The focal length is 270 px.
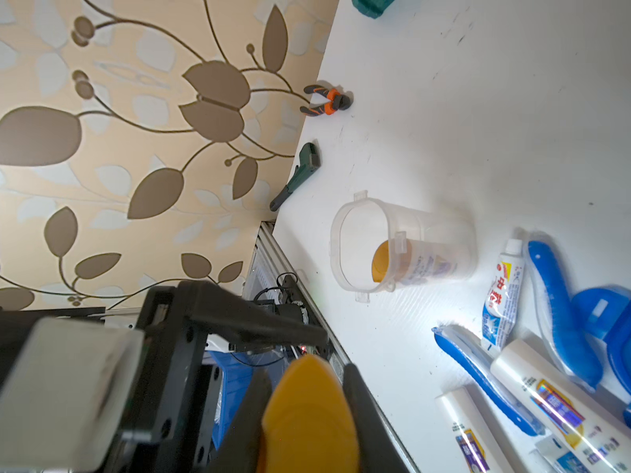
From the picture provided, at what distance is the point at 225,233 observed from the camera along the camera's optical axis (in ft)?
2.348

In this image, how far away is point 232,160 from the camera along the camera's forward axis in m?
0.621

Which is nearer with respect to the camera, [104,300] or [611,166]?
[611,166]

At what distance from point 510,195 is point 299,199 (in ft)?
1.242

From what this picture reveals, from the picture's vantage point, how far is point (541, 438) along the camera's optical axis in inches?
9.24

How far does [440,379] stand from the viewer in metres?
0.305

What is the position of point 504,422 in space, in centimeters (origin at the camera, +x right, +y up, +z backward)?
(17.3, -15.9, -25.6)

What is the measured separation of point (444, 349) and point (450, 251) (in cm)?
10.5

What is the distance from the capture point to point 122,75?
1.481 feet

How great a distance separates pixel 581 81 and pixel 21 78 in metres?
0.727

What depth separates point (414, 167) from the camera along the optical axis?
339 millimetres

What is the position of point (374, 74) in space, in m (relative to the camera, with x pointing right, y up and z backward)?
(0.088, 0.230, -0.403)

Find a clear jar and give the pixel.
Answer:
(403,245)

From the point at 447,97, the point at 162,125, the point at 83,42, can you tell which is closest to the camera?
the point at 447,97

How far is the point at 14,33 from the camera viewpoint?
1.239 ft

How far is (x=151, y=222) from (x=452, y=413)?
25.59 inches

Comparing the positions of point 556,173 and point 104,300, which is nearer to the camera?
point 556,173

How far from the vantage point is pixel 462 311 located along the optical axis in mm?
289
